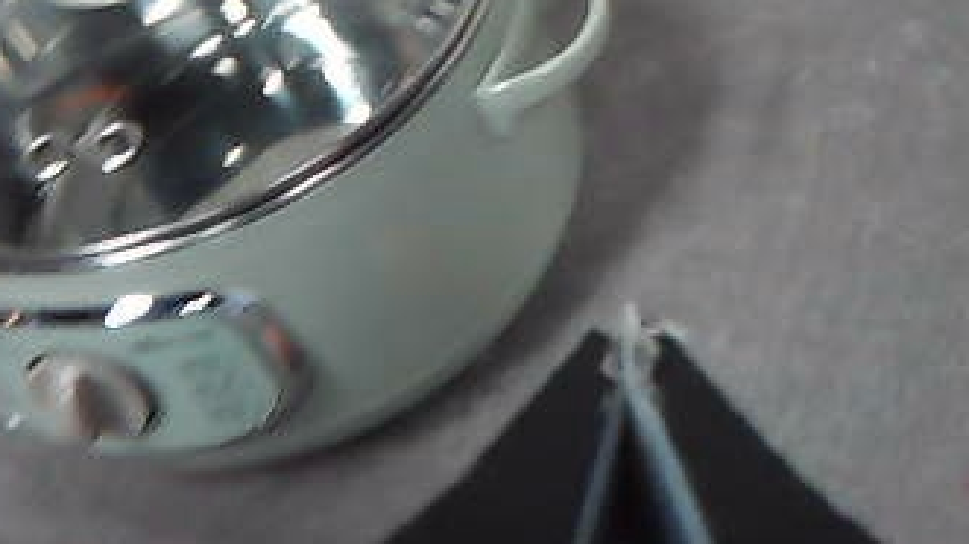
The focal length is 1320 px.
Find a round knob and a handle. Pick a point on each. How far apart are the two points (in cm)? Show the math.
Round knob: at (95, 399), depth ≈ 40.2 cm
Handle: at (504, 95), depth ≈ 42.7 cm
Offset in the image plane ≈ 15.3 cm
Depth offset = 42.7 - 40.2 = 2.5 cm
Total distance = √(offset in the image plane² + depth offset²) = √(15.3² + 2.5²) = 15.5 cm
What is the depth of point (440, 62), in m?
0.420
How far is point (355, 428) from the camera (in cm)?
45.2
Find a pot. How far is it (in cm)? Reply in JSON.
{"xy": [212, 138], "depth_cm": 54.4}
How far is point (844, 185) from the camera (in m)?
0.524
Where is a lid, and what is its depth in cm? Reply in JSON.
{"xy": [153, 48], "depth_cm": 51.4}
